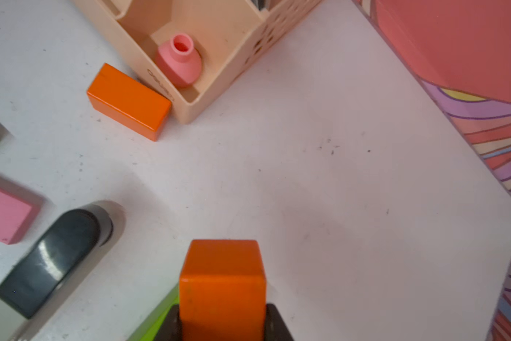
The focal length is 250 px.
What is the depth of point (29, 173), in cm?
19.4
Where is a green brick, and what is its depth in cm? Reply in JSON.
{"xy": [140, 340], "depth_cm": 17.7}
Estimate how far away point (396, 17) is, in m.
0.34
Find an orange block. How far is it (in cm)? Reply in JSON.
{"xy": [223, 281], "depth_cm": 8.0}
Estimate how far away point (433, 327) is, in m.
0.30
